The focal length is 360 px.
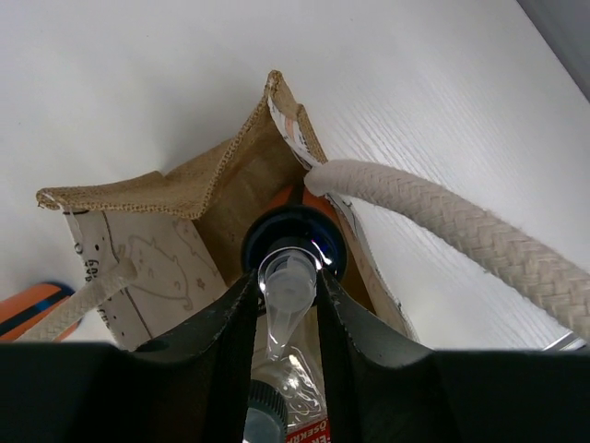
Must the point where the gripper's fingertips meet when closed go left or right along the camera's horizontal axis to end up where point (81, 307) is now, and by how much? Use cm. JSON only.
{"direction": "left", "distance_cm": 9.2}

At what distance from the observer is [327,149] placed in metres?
0.306

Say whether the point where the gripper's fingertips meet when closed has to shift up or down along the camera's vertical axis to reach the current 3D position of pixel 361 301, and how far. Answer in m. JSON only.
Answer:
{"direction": "down", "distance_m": 0.047}

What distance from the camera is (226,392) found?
7.4 centimetres

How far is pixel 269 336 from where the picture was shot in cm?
14.3

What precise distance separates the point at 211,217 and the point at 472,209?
0.263m

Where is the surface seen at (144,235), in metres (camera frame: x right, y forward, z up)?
(-0.095, 0.228, -0.007)

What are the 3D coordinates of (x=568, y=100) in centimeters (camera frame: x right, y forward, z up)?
(22.5, 29.4, 10.2)

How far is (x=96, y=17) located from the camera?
0.289 metres

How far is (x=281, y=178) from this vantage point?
30.6cm

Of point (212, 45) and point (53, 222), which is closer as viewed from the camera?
point (212, 45)

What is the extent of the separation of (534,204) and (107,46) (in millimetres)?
384

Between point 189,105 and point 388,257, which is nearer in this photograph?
point 189,105

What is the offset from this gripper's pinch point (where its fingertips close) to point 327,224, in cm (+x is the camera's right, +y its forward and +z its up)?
(1.9, 1.7, 2.0)

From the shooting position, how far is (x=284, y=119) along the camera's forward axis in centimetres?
17.4

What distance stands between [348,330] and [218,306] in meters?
0.037

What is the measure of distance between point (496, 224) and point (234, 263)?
0.269 metres

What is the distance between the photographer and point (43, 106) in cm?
30.3

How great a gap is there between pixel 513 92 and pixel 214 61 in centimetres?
24.6

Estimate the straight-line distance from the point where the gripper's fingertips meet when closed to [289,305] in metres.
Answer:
0.016

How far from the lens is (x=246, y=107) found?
30.0 cm

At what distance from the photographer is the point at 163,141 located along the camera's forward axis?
30.7 centimetres

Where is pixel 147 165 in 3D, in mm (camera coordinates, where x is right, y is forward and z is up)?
(-127, 311, 51)

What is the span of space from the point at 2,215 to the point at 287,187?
0.260 metres
